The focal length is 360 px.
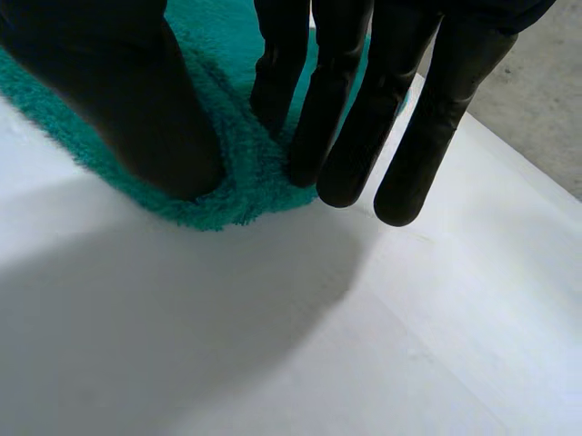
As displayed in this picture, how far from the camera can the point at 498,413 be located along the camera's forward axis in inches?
5.38

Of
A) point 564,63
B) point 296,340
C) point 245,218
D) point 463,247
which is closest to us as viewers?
point 296,340

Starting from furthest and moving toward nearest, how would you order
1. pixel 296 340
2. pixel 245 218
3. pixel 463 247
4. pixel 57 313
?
pixel 463 247 > pixel 245 218 > pixel 296 340 > pixel 57 313

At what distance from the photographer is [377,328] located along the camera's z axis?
136mm

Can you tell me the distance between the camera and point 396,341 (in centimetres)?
13.6

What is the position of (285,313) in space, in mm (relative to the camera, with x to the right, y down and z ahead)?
(-1, 33, 120)

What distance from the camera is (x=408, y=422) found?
114mm

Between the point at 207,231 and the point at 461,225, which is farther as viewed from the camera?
the point at 461,225

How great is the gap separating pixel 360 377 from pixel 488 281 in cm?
12.8

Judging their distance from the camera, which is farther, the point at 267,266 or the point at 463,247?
the point at 463,247

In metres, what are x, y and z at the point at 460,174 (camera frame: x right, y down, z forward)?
(0.152, -0.035, 0.315)

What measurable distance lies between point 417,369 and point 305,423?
0.055 m

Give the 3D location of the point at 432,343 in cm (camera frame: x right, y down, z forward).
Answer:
(5.9, 5.3, 14.5)

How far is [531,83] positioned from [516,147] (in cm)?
9.6

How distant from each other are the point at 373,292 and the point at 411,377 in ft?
0.114

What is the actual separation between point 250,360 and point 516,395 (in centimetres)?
12.0

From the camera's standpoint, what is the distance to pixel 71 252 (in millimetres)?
99

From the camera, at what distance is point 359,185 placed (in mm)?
123

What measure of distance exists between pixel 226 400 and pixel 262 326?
0.99 inches

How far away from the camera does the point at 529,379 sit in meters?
0.161

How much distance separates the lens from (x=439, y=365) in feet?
0.455

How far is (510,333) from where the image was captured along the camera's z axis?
17.9 centimetres

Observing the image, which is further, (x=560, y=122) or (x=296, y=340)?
(x=560, y=122)
